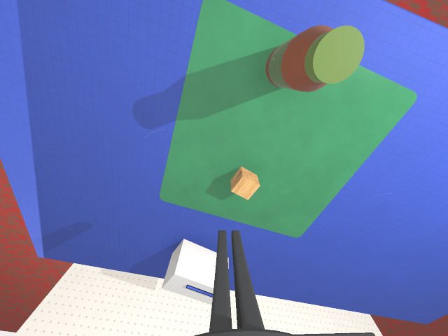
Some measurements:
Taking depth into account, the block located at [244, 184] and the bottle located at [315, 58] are 16.8 centimeters apart.
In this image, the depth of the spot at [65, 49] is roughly 19.5 centimeters.
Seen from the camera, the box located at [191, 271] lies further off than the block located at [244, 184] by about 6.0 centimeters.
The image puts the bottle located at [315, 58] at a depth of 10.4 centimeters.
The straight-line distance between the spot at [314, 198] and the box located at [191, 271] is 25.4 centimeters.
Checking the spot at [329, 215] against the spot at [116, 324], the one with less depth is the spot at [329, 215].
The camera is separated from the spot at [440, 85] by 20.7 centimeters.
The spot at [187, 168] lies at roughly 26.7 centimeters from the camera.
